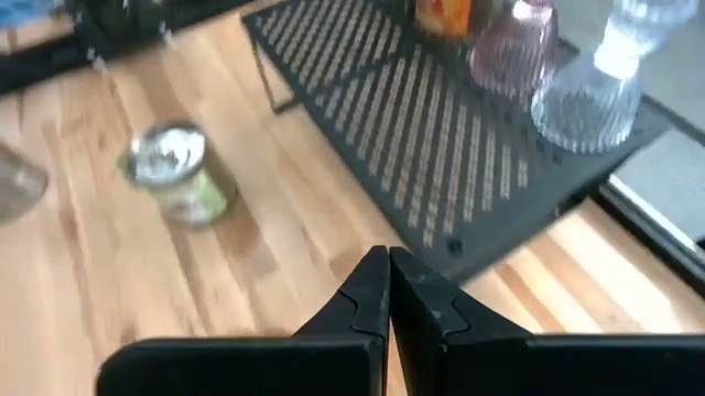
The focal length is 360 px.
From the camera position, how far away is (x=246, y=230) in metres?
0.381

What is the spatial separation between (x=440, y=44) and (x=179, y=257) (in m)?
0.329

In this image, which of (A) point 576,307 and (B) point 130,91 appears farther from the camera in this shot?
(B) point 130,91

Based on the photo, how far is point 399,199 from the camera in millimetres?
236

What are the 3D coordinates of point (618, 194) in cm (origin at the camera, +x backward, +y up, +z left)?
(-35.9, 0.5, -26.2)

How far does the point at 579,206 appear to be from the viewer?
1.226 ft

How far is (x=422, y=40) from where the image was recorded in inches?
12.47

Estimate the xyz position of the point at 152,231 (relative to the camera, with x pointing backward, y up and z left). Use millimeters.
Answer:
(-386, -35, 225)

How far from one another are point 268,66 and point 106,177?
0.253 metres

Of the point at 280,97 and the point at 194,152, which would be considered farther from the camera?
the point at 280,97

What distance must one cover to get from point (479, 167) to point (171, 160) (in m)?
0.268

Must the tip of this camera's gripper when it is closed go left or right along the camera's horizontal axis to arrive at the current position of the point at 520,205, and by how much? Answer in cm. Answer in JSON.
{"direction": "right", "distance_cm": 9.3}

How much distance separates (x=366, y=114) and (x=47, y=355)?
1.193 ft

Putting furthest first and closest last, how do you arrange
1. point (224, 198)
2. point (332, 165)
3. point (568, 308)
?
1. point (332, 165)
2. point (224, 198)
3. point (568, 308)

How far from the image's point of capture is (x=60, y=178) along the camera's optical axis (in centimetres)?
42.9

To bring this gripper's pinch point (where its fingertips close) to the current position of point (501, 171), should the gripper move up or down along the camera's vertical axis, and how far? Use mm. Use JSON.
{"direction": "up", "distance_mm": 38}

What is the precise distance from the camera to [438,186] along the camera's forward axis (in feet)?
0.787

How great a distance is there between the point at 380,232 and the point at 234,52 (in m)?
0.366

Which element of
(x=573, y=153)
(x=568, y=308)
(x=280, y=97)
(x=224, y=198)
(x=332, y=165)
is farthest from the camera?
(x=280, y=97)

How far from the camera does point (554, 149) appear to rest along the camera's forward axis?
0.822 ft

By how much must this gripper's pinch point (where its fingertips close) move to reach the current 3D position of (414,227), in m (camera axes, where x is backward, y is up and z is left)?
(-0.117, 0.001, -0.024)

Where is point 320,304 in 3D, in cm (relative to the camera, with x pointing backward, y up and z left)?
(-33.7, -9.9, 3.8)

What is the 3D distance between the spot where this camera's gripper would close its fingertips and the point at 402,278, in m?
0.026

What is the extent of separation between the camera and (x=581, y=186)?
23.8 centimetres

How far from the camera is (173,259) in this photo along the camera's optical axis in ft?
1.210

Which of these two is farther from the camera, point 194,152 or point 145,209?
point 145,209

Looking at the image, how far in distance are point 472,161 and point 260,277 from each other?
0.230 metres
